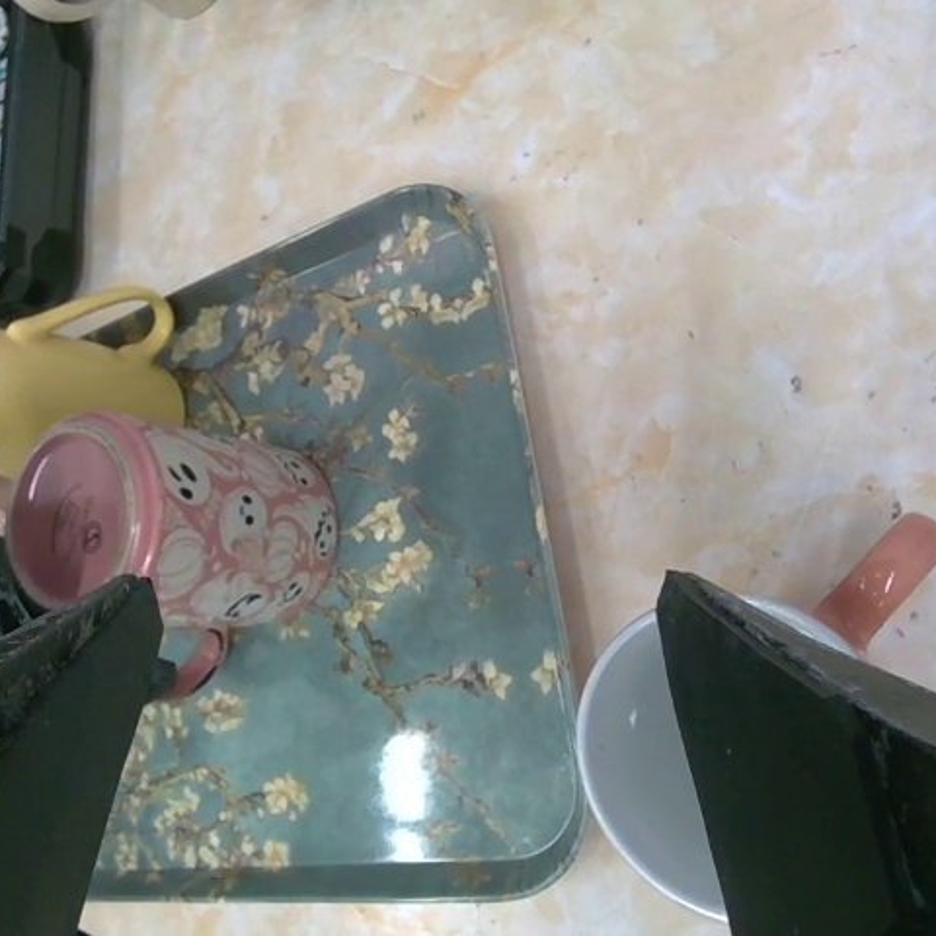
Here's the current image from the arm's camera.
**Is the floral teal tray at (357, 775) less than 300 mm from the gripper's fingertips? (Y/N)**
Y

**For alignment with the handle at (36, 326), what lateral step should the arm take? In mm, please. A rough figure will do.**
181 mm to the left

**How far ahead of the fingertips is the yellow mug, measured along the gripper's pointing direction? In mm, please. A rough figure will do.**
200 mm

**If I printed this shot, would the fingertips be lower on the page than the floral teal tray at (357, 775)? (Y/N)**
N

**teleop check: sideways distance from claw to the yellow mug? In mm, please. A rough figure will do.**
183 mm to the left

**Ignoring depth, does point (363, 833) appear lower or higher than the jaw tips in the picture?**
lower

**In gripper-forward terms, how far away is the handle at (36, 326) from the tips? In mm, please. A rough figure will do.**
229 mm

